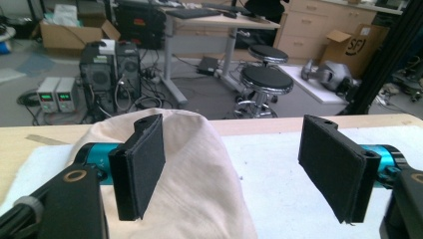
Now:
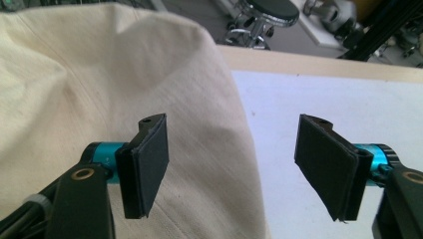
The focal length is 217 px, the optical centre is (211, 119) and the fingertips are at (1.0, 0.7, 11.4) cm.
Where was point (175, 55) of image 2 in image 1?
[189, 131]
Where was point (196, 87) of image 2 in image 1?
[201, 146]
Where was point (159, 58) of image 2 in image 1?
[181, 134]
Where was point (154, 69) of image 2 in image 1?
[178, 140]
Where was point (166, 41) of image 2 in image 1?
[184, 125]
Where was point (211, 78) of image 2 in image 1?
[208, 141]
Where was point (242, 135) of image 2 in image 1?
[227, 168]
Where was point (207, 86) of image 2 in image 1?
[206, 145]
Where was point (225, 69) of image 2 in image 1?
[216, 135]
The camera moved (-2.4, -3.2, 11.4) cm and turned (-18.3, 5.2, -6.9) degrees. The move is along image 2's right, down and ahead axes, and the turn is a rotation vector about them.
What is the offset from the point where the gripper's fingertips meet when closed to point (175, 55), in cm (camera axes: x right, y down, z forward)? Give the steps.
Same point in image 1: (189, 131)
Lens distortion: small
With the camera's turn undone = (189, 131) rotated by (18.3, -5.2, 6.9) degrees = (171, 56)
Parallax in x = 171 - 175 = -4 px, too small to triangulate
Depth by eye ≈ 14.6 cm
Right of the camera = (x - centre x) · depth / focal length = (175 - 211) · 14.6 / 217 = -2.4 cm
Down from the camera = (y - centre y) · depth / focal length = (55 - 119) · 14.6 / 217 = -4.3 cm
Offset = (right, down, depth) - fingertips = (-2.4, -4.3, 14.6) - (1.0, 0.7, 11.4) = (-3.4, -5.0, 3.2) cm
Between the fingers? no
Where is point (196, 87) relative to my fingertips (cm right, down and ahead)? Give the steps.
Same point in image 1: (201, 146)
Lens distortion: small
With the camera's turn undone = (201, 146) rotated by (18.3, -5.2, 6.9) degrees = (182, 73)
Parallax in x = 182 - 196 = -14 px
Pixels from centre = 182 - 211 = -29 px
Depth = (focal length · move right - pixels from centre · move ahead) / parallax = (217 · (-2.4) - (-29) · 11.4) / (-14) = (-520.8 - (-330.6)) / (-14) = -190.2 / (-14) = 13.6 cm
Right of the camera = (x - centre x) · depth / focal length = (196 - 211) · 13.6 / 217 = -0.9 cm
Down from the camera = (y - centre y) · depth / focal length = (87 - 119) · 13.6 / 217 = -2.0 cm
Offset = (right, down, depth) - fingertips = (-0.9, -2.0, 13.6) - (1.0, 0.7, 11.4) = (-1.9, -2.7, 2.2) cm
Between the fingers? no
